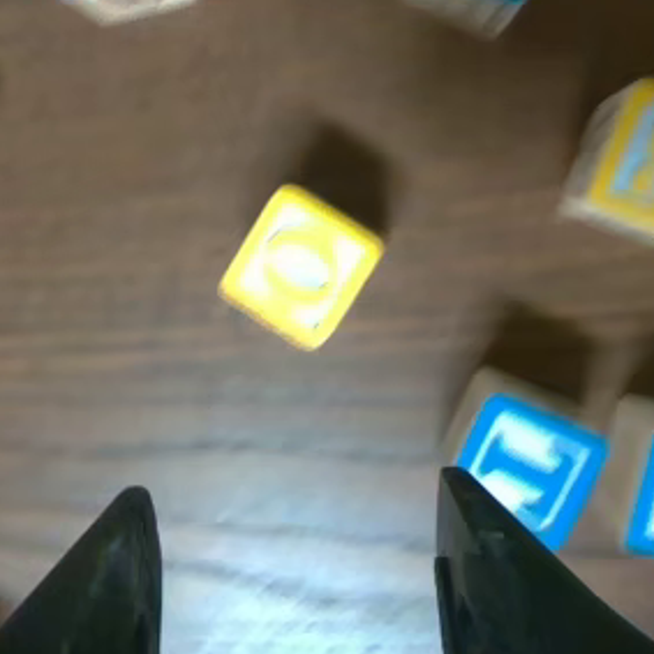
### how wide would u say the yellow-faced cube @ <306, 262> is
(Unit: centimeters) Answer in JSON.
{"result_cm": 3.0}

### What's the range from the camera to the yellow-faced cube @ <306, 262>? (Unit: centimeters) Answer in JSON.
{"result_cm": 18.1}

